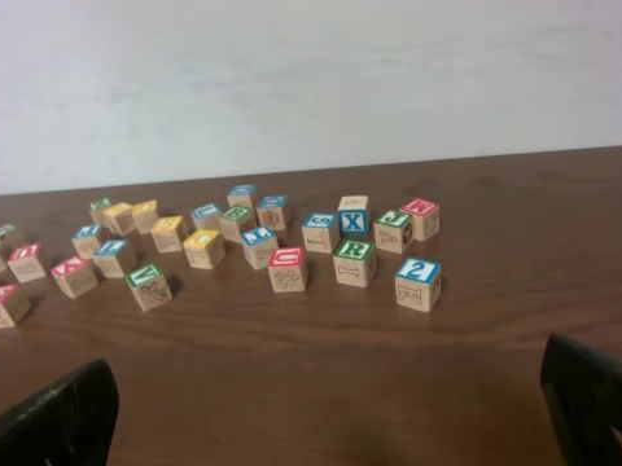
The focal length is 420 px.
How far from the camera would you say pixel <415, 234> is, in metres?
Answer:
0.431 metres.
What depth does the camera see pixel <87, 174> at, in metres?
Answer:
0.705 metres.
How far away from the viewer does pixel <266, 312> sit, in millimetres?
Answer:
374 millimetres.
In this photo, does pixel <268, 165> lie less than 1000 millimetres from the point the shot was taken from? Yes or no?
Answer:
Yes.
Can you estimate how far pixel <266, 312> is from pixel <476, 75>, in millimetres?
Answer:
398 millimetres.
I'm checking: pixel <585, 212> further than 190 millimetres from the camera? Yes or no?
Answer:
Yes.
